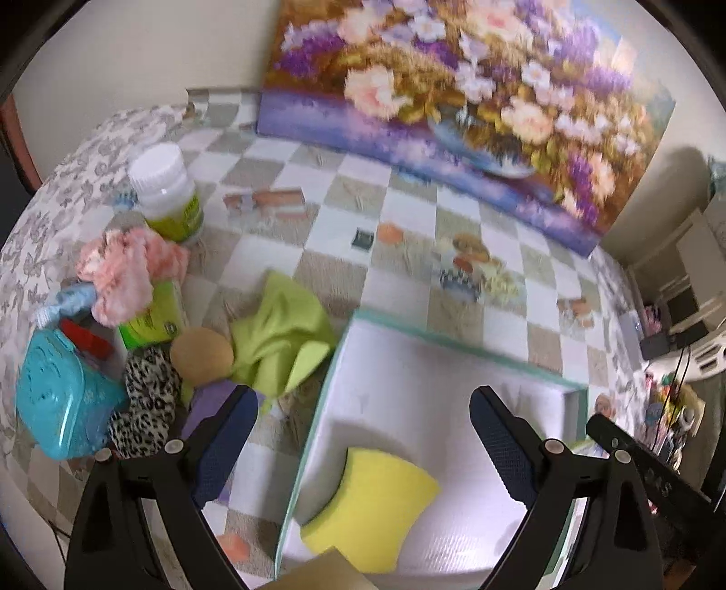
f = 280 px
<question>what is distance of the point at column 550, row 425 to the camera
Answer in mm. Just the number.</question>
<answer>242</answer>
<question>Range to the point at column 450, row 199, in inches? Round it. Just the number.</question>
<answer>13</answer>
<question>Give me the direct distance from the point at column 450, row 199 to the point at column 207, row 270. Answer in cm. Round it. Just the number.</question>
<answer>31</answer>
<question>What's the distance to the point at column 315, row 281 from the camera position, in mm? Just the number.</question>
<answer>255</answer>
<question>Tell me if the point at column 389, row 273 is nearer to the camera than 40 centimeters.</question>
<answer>yes</answer>
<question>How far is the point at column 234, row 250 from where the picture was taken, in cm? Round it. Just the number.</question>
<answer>25</answer>
